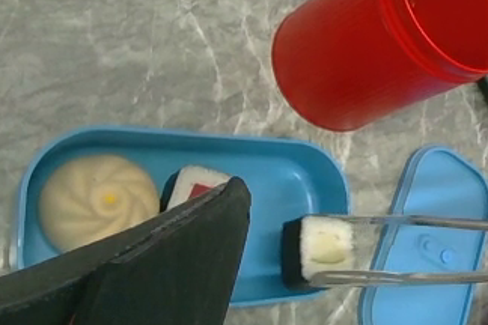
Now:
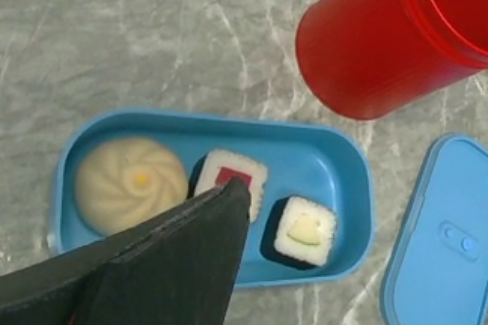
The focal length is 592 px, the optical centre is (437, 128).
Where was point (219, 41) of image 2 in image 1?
[192, 52]
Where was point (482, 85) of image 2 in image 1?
[462, 94]
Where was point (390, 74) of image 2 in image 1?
[369, 87]
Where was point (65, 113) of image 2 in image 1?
[29, 129]
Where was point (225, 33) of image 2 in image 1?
[198, 44]
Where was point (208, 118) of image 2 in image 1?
[181, 133]
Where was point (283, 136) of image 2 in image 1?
[259, 150]
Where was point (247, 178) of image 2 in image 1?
hidden
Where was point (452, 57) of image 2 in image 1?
[432, 72]
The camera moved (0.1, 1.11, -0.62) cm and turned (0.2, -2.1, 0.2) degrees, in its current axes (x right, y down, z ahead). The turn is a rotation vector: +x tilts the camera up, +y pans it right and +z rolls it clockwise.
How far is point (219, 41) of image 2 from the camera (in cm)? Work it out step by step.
In image 1: (192, 52)
Lens distortion: small
Corrected for the turn = (192, 52) rotated by (-0.2, 2.1, -0.2) degrees = (217, 56)
Shift in y = 56 - 41 = 15 px
Pixels from centre = 56 - 128 = -72 px
Depth = (focal length * move down - pixels from centre * move ahead) / shift = (592 * 1.11 - (-72) * (-0.62)) / 15 = (657.12 - 44.64) / 15 = 612.48 / 15 = 40.8 cm
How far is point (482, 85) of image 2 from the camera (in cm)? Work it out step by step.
In image 1: (462, 94)
Lens distortion: small
Corrected for the turn = (462, 94) rotated by (-0.2, 2.1, -0.2) degrees = (484, 96)
Shift in y = 96 - 85 = 11 px
Pixels from centre = 96 - 128 = -32 px
Depth = (focal length * move down - pixels from centre * move ahead) / shift = (592 * 1.11 - (-32) * (-0.62)) / 11 = (657.12 - 19.84) / 11 = 637.28 / 11 = 57.9 cm
